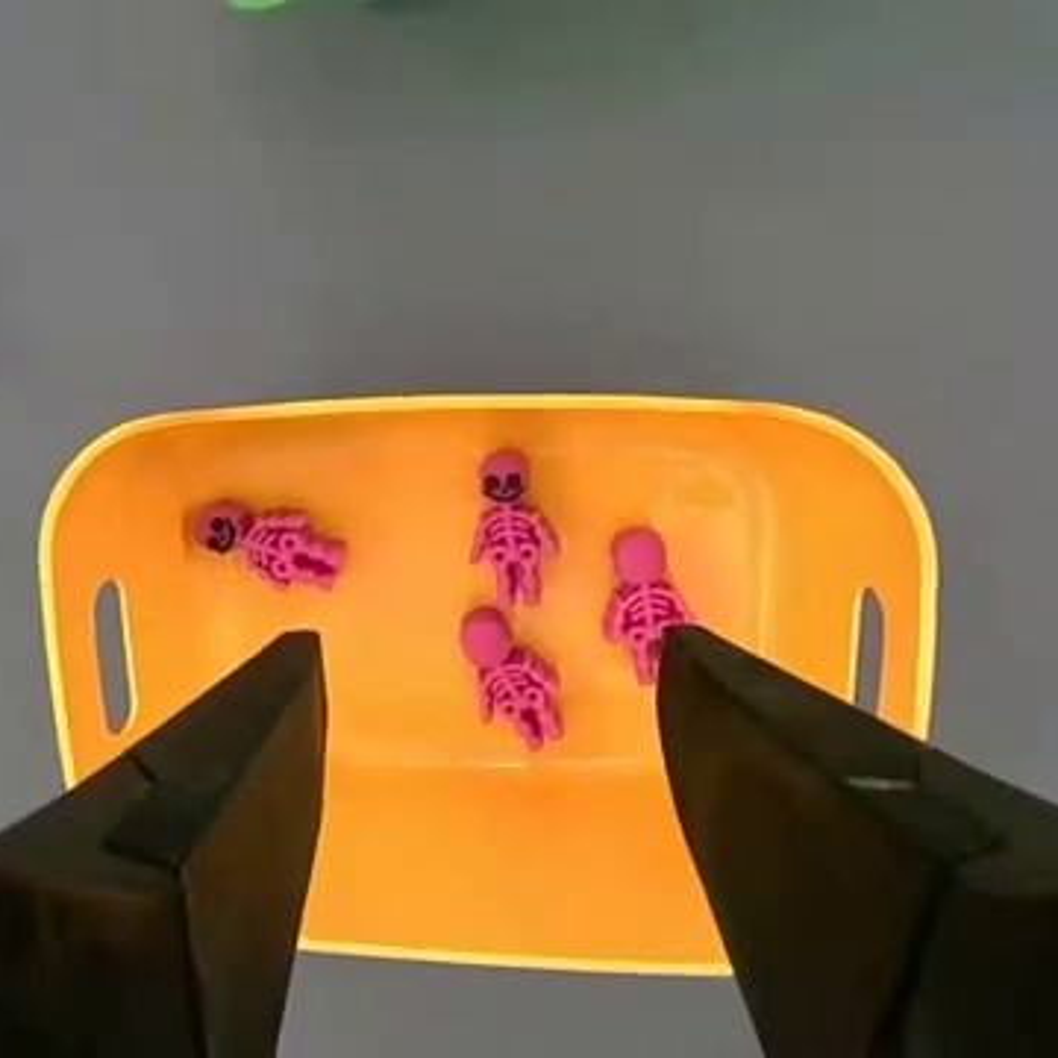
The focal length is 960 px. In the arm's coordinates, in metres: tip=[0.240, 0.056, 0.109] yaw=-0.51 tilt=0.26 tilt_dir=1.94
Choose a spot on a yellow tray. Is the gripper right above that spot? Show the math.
Yellow tray: pixel (433, 433)
Where the gripper would land: (538, 524)
Offset right in the image ≈ -0.023 m
Offset up in the image ≈ 0.019 m
Image right, in the arm's axes = (cos(yaw), sin(yaw)) = (cos(-0.51), sin(-0.51)) = (0.873, -0.488)
Image up, in the arm's axes = (-sin(yaw), cos(yaw)) = (0.488, 0.873)
Move = offset right × image right + offset up × image up = -0.023 × (0.873, -0.488) + 0.019 × (0.488, 0.873) = (-0.011, 0.028) m
New position = tip + move = (0.240, 0.056) + (-0.011, 0.028) = (0.229, 0.084) m
Length of the move = √((-0.011)² + 0.028²) = 0.030 m
Lined up (within 0.02 m)? 0.030 ≥ 0.02, so no
